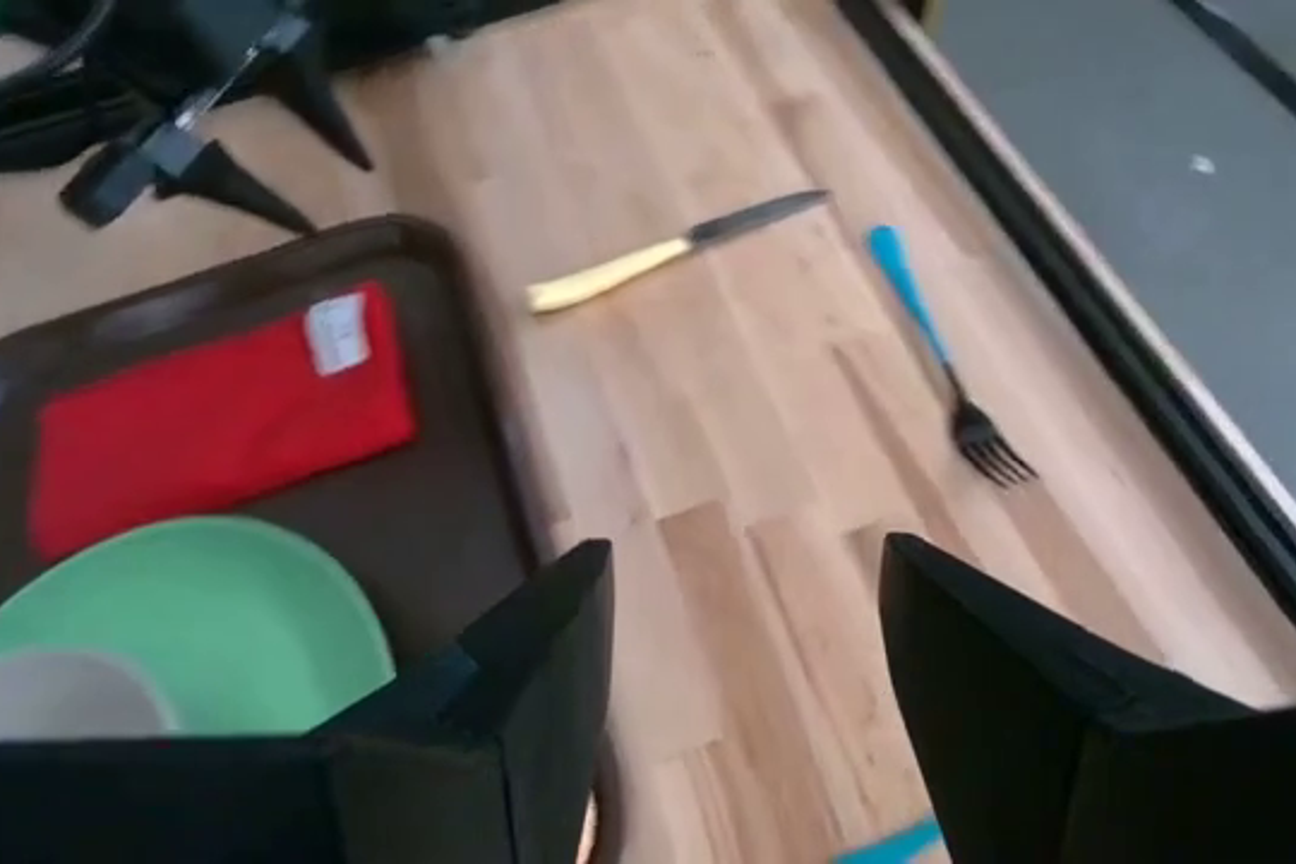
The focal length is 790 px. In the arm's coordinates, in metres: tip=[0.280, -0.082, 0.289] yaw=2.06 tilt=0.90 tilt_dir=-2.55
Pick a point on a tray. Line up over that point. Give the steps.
Tray: at (423, 514)
Going straight down, the gripper lands at: (772, 796)
Gap right in the image: about -0.188 m
Gap up in the image: about 0.145 m
Image right, in the arm's axes = (cos(yaw), sin(yaw)) = (cos(2.06), sin(2.06)) = (-0.470, 0.883)
Image up, in the arm's axes = (-sin(yaw), cos(yaw)) = (-0.883, -0.470)
Move = gap right * image right + gap up * image up = -0.188 * (-0.470, 0.883) + 0.145 * (-0.883, -0.470) = (-0.040, -0.234) m
Target = tip + move = (0.280, -0.082) + (-0.040, -0.234) = (0.240, -0.316) m
Distance to move = sqrt((-0.040)^2 + (-0.234)^2) = 0.237 m
Lined up before moving (within 0.02 m)? 0.237 >= 0.02, so no
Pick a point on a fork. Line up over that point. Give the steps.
Fork: at (982, 445)
Going straight down, the gripper lands at: (772, 796)
Gap right in the image: about 0.126 m
Gap up in the image: about 0.175 m
Image right, in the arm's axes = (cos(yaw), sin(yaw)) = (cos(2.06), sin(2.06)) = (-0.470, 0.883)
Image up, in the arm's axes = (-sin(yaw), cos(yaw)) = (-0.883, -0.470)
Move = gap right * image right + gap up * image up = 0.126 * (-0.470, 0.883) + 0.175 * (-0.883, -0.470) = (-0.214, 0.029) m
Target = tip + move = (0.280, -0.082) + (-0.214, 0.029) = (0.066, -0.053) m
Distance to move = sqrt((-0.214)^2 + 0.029^2) = 0.216 m
Lined up before moving (within 0.02 m)? 0.216 >= 0.02, so no
